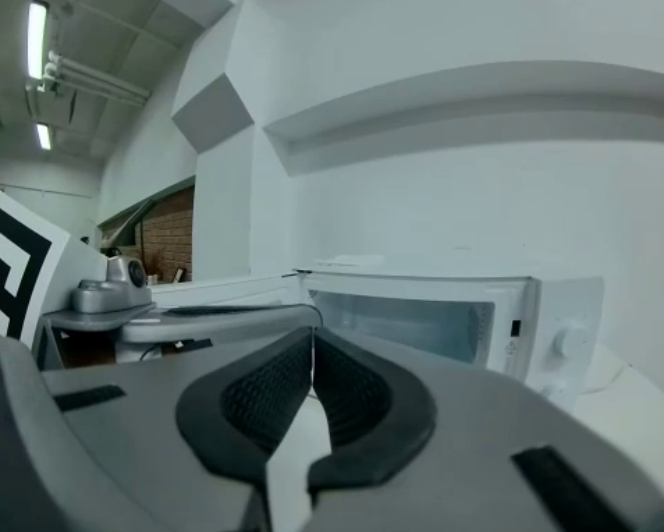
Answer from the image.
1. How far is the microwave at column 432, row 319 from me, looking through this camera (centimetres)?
The depth is 52.3 centimetres.
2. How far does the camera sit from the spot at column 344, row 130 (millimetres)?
Somewhere near 641 millimetres.
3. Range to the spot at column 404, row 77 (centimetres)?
39.1 centimetres, roughly.
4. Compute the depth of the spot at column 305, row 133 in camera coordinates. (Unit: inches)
It's about 26.5 inches away.
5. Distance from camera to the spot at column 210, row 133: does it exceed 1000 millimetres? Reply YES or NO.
NO
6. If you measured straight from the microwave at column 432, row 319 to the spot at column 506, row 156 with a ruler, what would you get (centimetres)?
Just about 49.0 centimetres.
